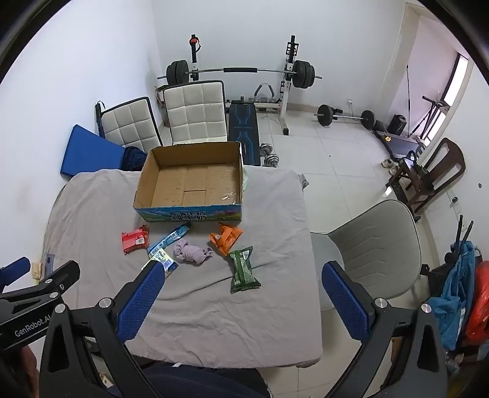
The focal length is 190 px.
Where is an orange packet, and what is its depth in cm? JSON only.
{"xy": [226, 238], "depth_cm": 51.2}
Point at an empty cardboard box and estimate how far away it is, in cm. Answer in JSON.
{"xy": [193, 183], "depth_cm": 63.4}
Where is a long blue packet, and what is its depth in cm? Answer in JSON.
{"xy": [170, 238], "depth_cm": 52.8}
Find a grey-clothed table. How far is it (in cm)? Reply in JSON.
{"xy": [244, 321], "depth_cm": 42.8}
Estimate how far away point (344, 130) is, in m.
2.037
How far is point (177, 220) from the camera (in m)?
0.555
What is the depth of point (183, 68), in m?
1.339
